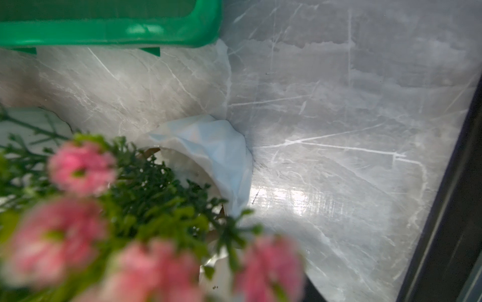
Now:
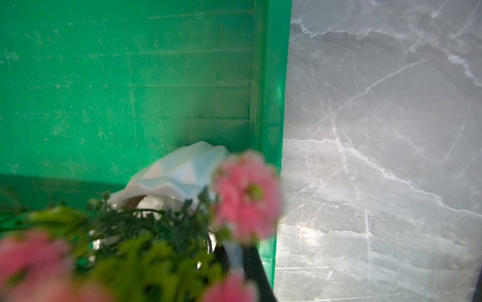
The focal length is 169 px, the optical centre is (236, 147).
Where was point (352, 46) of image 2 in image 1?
out of view
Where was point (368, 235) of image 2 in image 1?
[350, 45]
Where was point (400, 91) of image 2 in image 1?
out of view
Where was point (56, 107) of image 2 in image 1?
out of view
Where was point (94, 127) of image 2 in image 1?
out of view
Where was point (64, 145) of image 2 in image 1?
out of view
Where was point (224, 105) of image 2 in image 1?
out of view
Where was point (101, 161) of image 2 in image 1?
out of view
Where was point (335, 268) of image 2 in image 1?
[309, 97]
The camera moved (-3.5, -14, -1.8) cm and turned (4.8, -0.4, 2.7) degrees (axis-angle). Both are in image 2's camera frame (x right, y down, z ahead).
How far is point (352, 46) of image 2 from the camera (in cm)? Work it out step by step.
Match in image 1: out of view, so can't triangulate
Estimated depth ≈ 12.9 cm
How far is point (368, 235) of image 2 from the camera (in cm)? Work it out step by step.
Match in image 1: (350, 45)
Lens distortion: small, but non-square pixels can throw off triangulation
Estimated depth ≈ 15.4 cm
